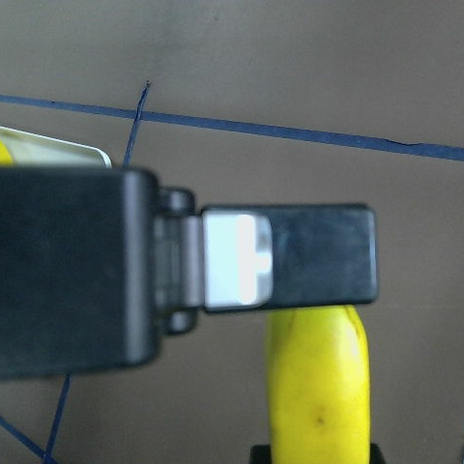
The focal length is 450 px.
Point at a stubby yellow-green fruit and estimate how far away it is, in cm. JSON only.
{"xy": [316, 345], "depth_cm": 12.5}
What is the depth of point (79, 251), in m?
0.072
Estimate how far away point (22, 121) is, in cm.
60.7
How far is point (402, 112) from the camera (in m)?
0.352
